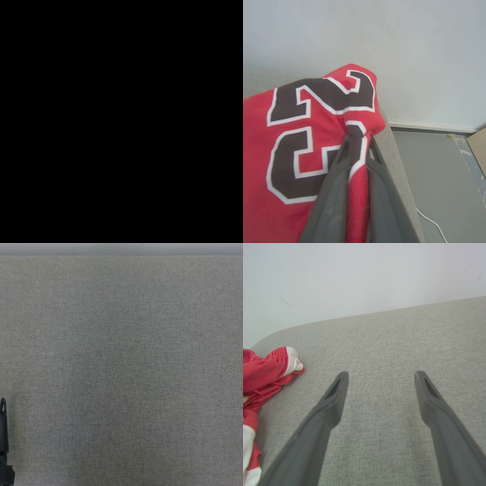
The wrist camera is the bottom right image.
In terms of distance to the camera, which is greater: the wall @ (365, 273) or the point at (357, 416)?
wall @ (365, 273)

What distance is the point at (471, 407) from the camera at? (Unit: centimeters) Just the number.
13.6

What's the camera's distance to the point at (459, 256)? (Unit: centimeters) Just the number.
41.7

Next, the distance between the wall @ (365, 273) and the point at (345, 281). (Unit: centimeters) Just the number.
6.2

What's the z-distance of the point at (453, 454) from the camera? (Unit: centimeters) Just the number.
5.7

Looking at this photo, what's the depth of the point at (345, 281)? (Unit: centimeters) Just the number.
47.5

Tell me the distance from the camera to the point at (462, 256). (Unit: centimeters) Just the number.
41.7

